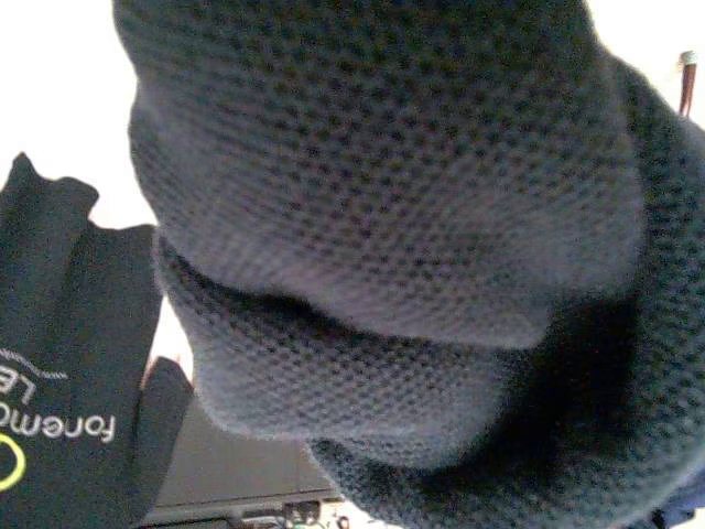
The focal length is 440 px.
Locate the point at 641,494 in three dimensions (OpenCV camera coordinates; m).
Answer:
(0.043, 0.033, 0.063)

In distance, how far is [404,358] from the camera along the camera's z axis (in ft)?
0.212

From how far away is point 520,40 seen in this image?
0.061 m

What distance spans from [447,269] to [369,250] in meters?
0.013

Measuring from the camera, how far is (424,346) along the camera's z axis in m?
0.066

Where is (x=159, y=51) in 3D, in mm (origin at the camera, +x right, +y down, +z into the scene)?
(-27, -30, 60)

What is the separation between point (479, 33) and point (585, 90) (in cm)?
1.8

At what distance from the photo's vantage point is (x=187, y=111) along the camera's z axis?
0.201ft

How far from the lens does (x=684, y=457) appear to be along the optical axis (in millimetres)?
63

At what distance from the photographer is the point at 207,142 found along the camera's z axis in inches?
2.43

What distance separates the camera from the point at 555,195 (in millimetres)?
66

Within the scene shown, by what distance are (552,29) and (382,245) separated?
0.039 metres

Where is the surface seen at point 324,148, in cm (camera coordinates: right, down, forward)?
(-0.4, -1.7, 6.0)

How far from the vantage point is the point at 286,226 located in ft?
0.208

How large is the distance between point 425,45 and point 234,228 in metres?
0.038

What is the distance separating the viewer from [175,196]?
6.9 cm

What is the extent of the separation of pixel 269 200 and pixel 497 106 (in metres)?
0.035
